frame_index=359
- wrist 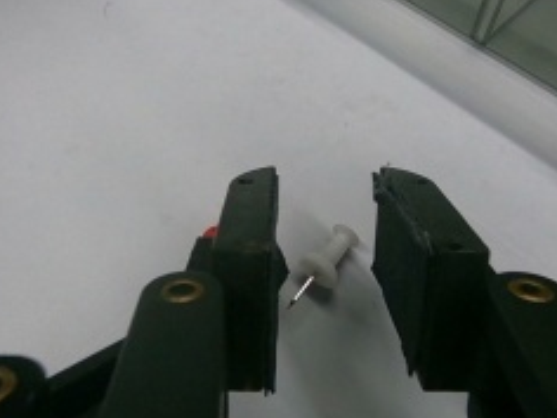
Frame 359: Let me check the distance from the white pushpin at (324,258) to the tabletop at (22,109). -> 9.5 centimetres
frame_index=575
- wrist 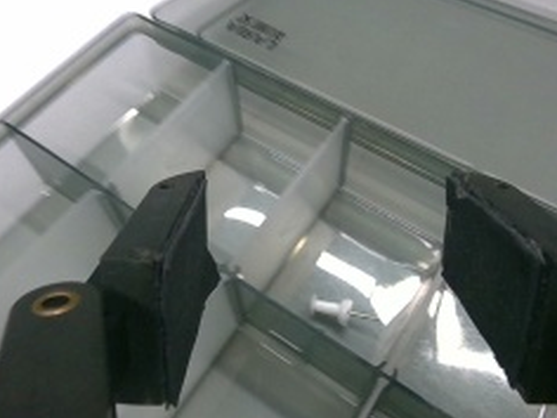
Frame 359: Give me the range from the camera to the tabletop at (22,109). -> 14.3 centimetres
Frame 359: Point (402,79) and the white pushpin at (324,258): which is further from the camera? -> Point (402,79)
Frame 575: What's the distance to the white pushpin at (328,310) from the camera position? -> 17.0 centimetres
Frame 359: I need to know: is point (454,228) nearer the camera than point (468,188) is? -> Yes
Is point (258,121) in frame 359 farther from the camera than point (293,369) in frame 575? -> No
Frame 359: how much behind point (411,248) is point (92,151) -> 6.1 centimetres
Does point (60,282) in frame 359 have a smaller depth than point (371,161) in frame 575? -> Yes
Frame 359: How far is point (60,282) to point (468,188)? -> 10.0 centimetres
